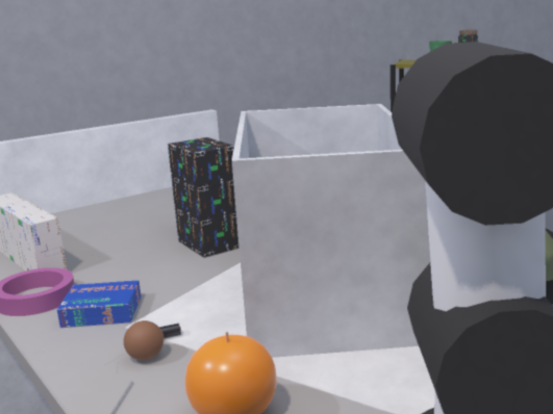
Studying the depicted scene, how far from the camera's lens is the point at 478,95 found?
348 mm

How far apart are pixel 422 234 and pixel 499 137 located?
30.9 centimetres

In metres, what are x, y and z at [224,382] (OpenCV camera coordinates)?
(-0.044, 0.150, 0.554)

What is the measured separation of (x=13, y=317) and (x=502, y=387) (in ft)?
2.112

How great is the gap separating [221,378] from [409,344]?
23.8cm

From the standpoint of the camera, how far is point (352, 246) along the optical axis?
0.658m

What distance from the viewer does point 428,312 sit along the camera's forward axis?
1.472 feet

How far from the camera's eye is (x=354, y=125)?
0.917 metres

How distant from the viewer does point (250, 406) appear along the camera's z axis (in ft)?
1.837

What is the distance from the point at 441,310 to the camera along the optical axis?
1.424ft

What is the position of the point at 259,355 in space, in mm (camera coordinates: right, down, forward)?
(-14, 133, 577)

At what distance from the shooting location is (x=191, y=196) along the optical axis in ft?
3.208

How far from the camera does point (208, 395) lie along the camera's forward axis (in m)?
0.557

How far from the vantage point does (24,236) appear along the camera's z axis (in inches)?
37.14

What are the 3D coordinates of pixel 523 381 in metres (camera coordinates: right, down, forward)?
(0.158, 0.112, 0.403)
